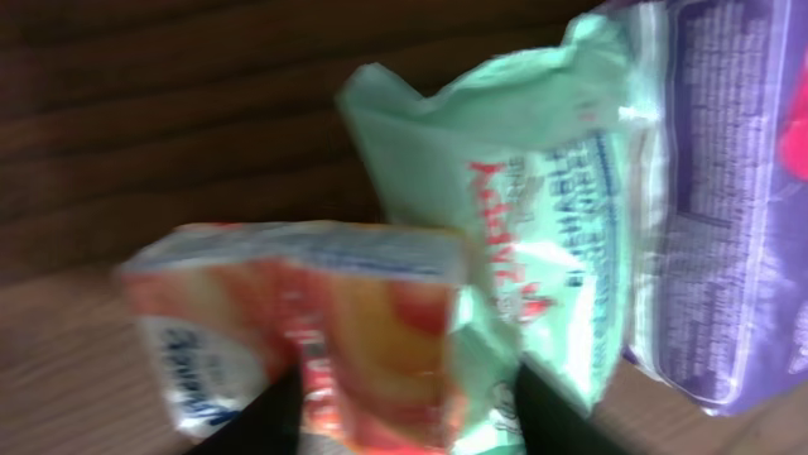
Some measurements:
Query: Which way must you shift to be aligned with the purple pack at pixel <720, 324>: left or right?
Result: Right
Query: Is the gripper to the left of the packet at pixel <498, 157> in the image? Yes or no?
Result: Yes
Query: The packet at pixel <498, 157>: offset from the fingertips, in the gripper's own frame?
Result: 0.020 m to the right, 0.048 m up, 0.012 m forward
